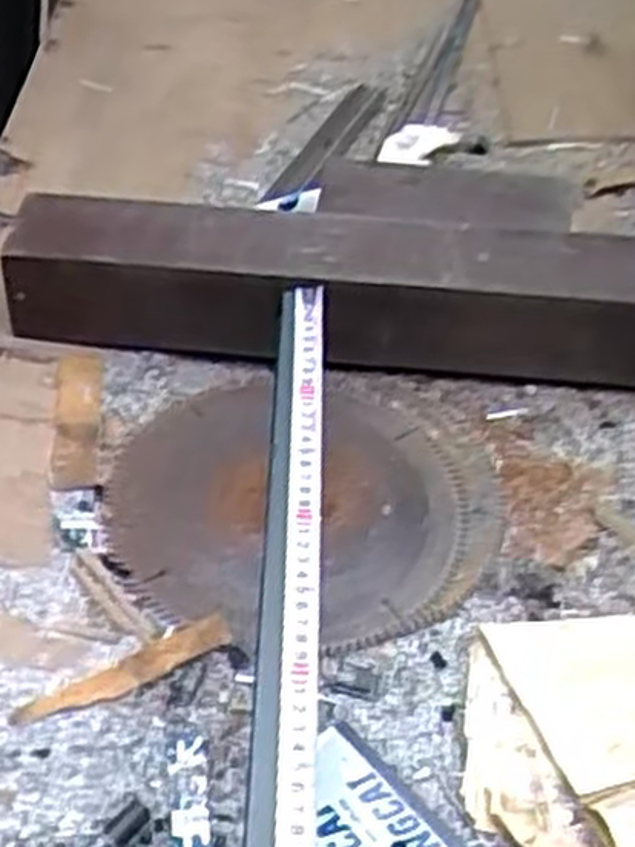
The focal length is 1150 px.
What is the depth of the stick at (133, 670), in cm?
68.8
